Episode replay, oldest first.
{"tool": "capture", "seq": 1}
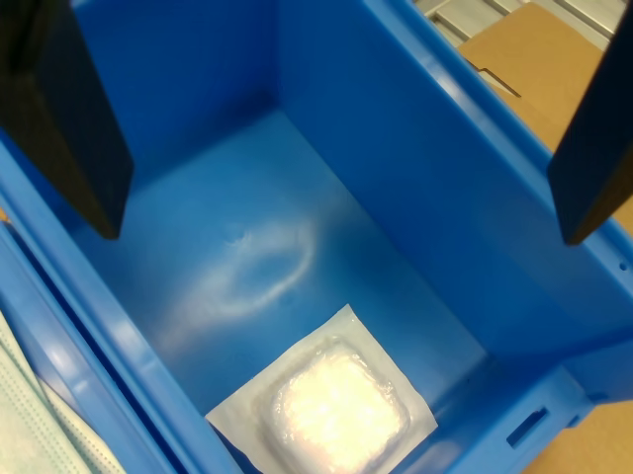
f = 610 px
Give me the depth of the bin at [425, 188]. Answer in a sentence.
I'd estimate 10.3 in.
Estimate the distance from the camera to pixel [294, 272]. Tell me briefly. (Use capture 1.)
About 12.0 in.
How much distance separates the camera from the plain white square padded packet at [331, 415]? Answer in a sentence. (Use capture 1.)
It's about 10.1 in away.
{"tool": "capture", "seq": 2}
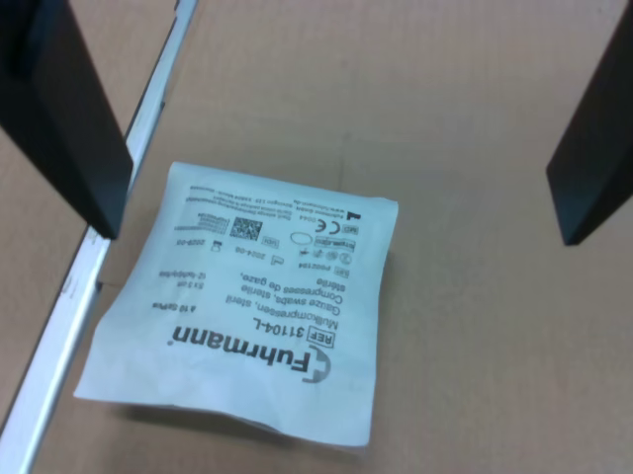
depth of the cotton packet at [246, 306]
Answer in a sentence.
The camera is 6.4 in from the cotton packet at [246, 306].
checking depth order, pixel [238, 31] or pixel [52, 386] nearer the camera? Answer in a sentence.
Pixel [52, 386] is closer.
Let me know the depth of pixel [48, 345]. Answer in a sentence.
I'd estimate 7.3 in.
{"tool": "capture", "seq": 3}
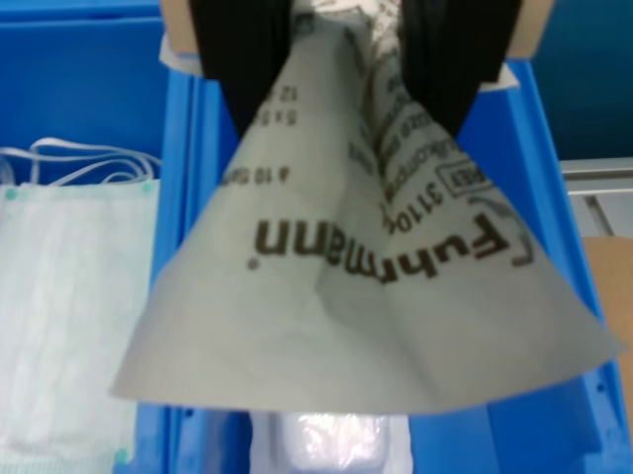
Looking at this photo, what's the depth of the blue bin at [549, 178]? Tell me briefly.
About 9.8 in.
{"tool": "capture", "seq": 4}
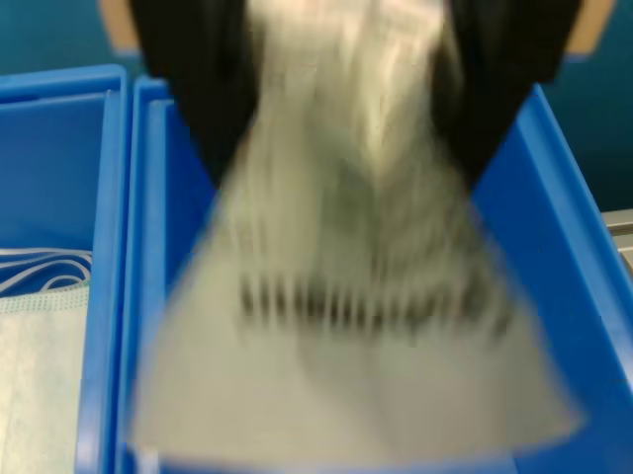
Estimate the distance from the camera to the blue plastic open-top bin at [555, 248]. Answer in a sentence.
The camera is 8.2 in from the blue plastic open-top bin at [555, 248].
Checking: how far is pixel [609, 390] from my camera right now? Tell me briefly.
Depth: 7.3 in.
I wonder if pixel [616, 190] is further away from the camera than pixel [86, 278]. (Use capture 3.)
Yes
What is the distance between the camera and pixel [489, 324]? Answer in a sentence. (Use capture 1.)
Its depth is about 11.2 in.
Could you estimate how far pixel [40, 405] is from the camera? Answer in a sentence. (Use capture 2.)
The depth is 6.9 in.
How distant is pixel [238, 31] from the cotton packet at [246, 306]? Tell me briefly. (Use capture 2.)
Looks like 6.0 in.
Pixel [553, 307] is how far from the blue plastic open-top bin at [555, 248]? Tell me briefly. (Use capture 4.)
approx 0.9 in
